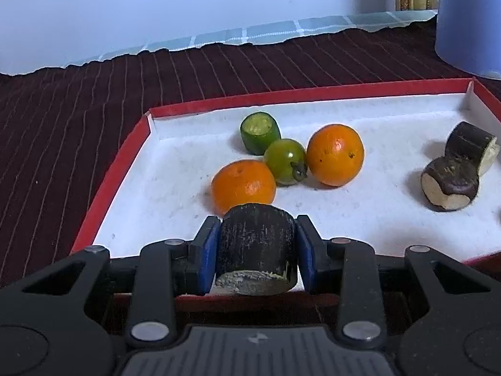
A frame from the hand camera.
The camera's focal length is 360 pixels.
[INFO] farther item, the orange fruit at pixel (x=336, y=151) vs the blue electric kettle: blue electric kettle
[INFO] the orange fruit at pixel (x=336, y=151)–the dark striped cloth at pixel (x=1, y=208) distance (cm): 31
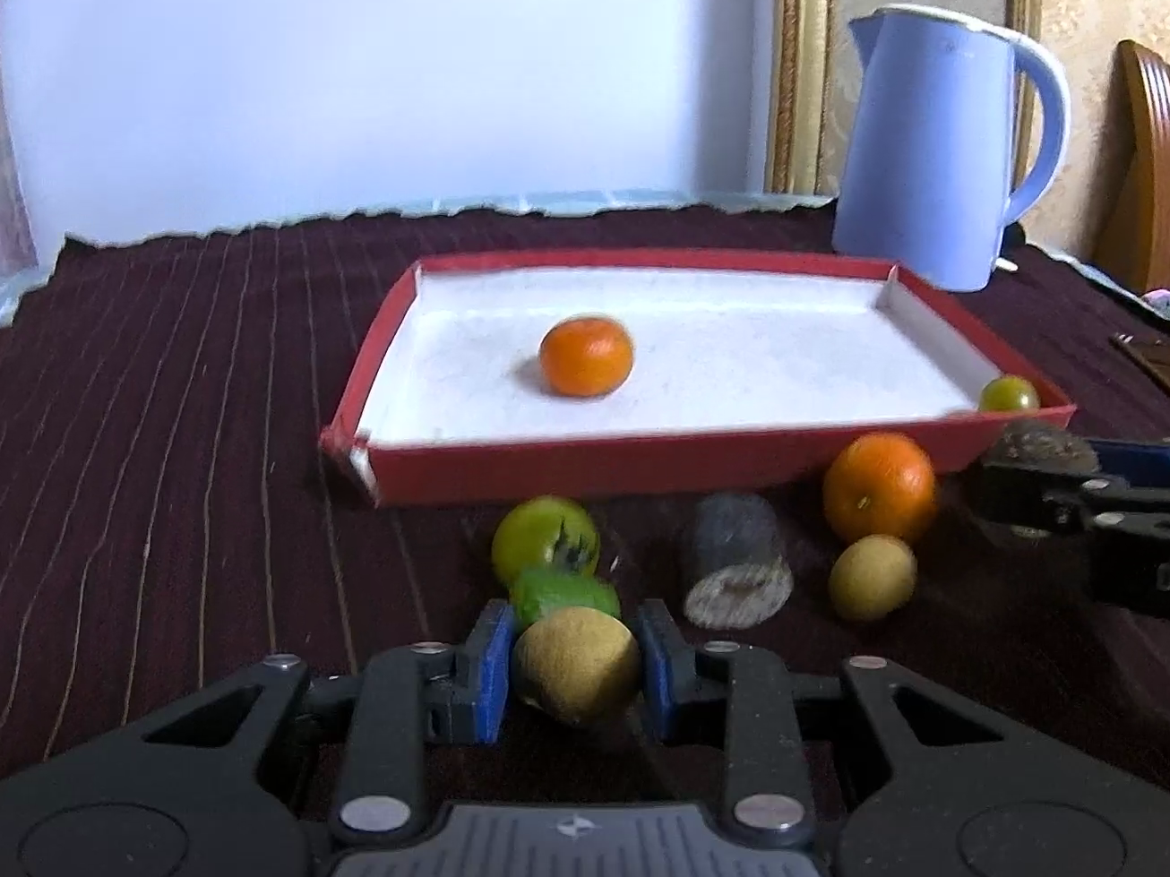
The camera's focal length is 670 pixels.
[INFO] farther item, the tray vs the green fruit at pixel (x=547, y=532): tray
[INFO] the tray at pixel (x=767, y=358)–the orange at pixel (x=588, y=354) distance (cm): 11
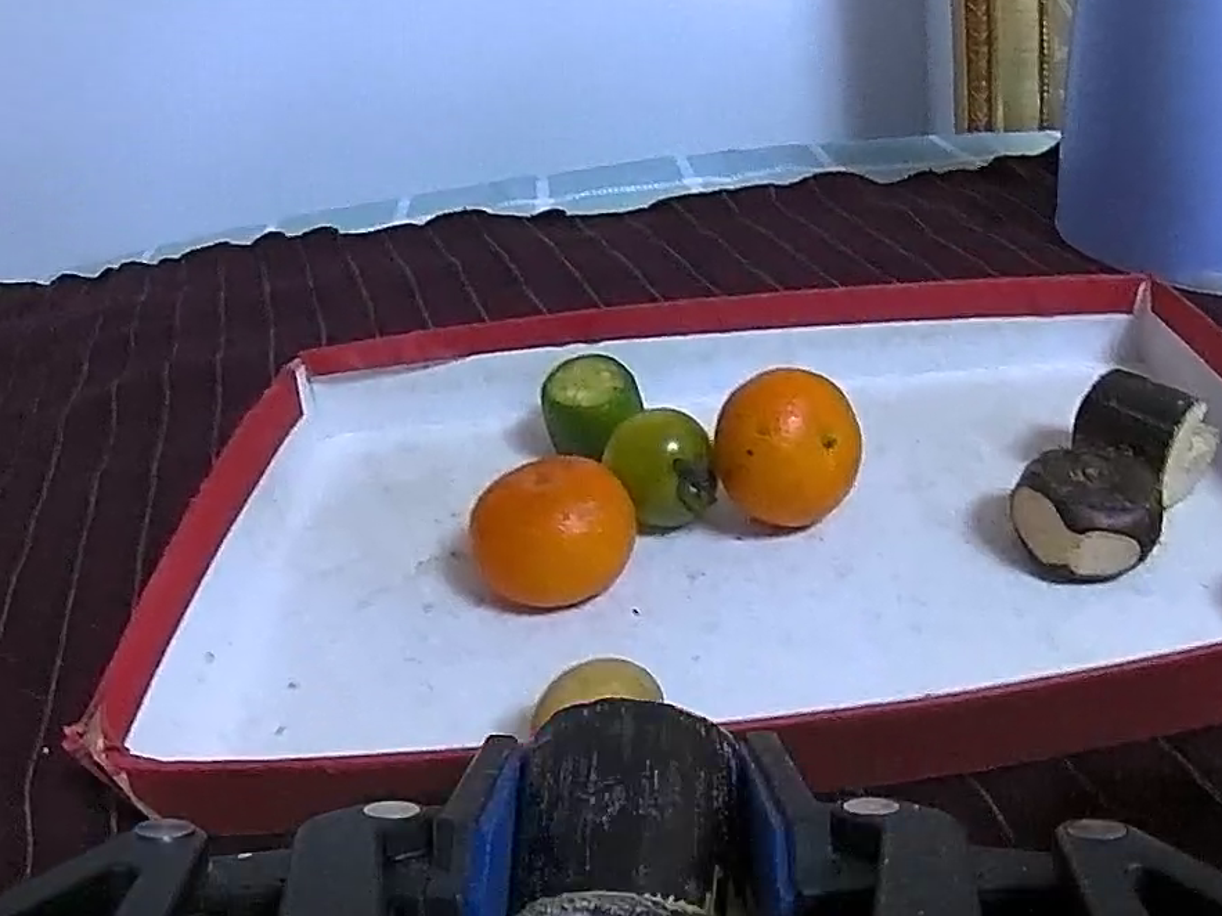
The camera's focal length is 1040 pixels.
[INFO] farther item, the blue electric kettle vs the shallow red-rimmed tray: blue electric kettle
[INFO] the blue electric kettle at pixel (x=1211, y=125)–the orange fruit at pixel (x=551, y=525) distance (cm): 35
